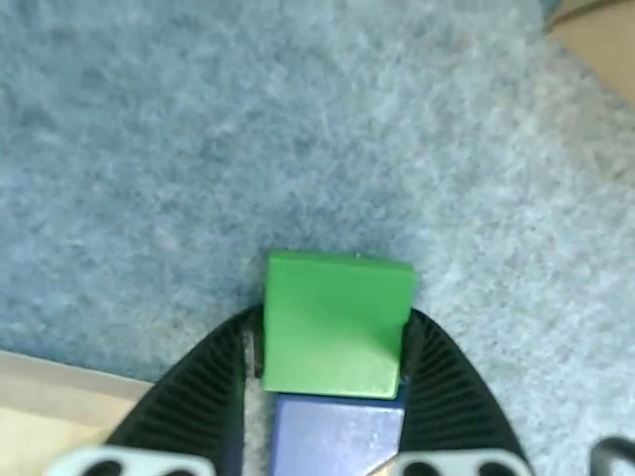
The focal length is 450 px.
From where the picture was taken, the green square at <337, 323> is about 10.8 cm away.
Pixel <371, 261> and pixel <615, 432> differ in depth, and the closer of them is pixel <371, 261>.
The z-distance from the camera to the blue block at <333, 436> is 11.9 cm.
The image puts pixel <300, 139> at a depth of 10.6 cm.
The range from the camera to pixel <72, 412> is 11.4 cm.
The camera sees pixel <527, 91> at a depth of 10.6 cm.
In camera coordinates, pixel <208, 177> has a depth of 10.8 cm.
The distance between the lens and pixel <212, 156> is 10.6 cm.
